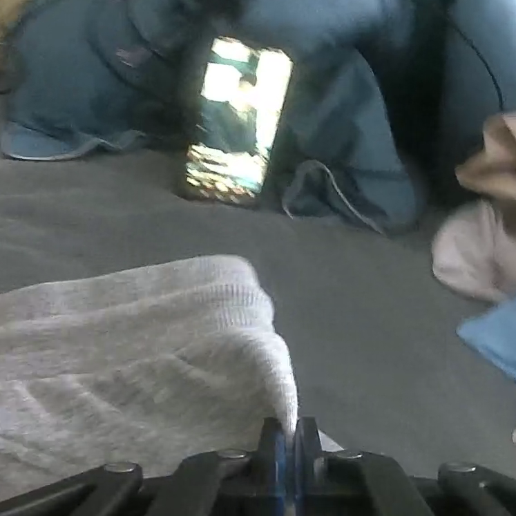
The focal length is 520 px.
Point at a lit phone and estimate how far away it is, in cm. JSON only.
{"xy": [238, 123], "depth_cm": 45.1}
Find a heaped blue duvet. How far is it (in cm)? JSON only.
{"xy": [349, 6], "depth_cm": 44.3}
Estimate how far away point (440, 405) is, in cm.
31.7
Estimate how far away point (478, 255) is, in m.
0.444
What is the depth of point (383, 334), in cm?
36.2
